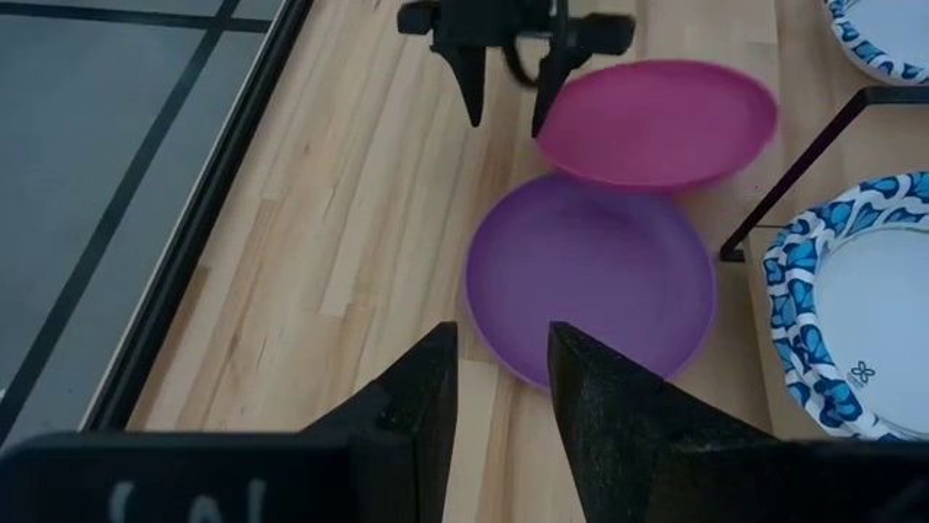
- In a straight line, how far is the purple plate @ (588, 259) from the fingertips? (Unit: mm)
= 306
- distance from fingertips to the blue-rimmed plate @ (846, 275)? (Unit: mm)
= 300
